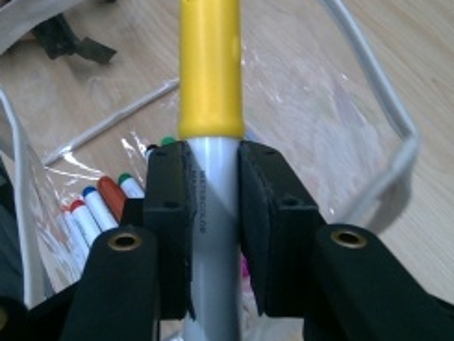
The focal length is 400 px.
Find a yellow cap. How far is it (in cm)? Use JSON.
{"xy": [212, 110], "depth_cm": 11.6}
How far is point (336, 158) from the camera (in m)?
0.377
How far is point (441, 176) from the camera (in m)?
0.358
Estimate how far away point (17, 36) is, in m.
0.290
